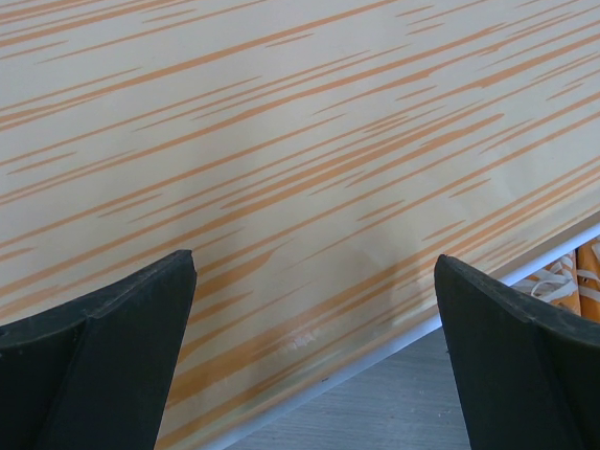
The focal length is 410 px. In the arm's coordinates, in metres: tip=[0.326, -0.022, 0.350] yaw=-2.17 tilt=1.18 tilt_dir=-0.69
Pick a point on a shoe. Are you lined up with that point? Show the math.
Shoe: at (553, 285)
Going straight down, the gripper lands at: (307, 266)
Offset right in the image: about 0.341 m
Offset up in the image: about 0.031 m (measured in the arm's xy plane; from this camera angle, the point appears below the landing spot)
Image right, in the arm's axes = (cos(yaw), sin(yaw)) = (cos(-2.17), sin(-2.17)) = (-0.564, -0.826)
Image up, in the arm's axes = (-sin(yaw), cos(yaw)) = (0.826, -0.564)
Move = offset right * image right + offset up * image up = 0.341 * (-0.564, -0.826) + 0.031 * (0.826, -0.564) = (-0.167, -0.299) m
Target = tip + move = (0.326, -0.022) + (-0.167, -0.299) = (0.159, -0.321) m
Distance to move = sqrt((-0.167)^2 + (-0.299)^2) = 0.342 m
Lined up (within 0.02 m)? 0.342 >= 0.02, so no
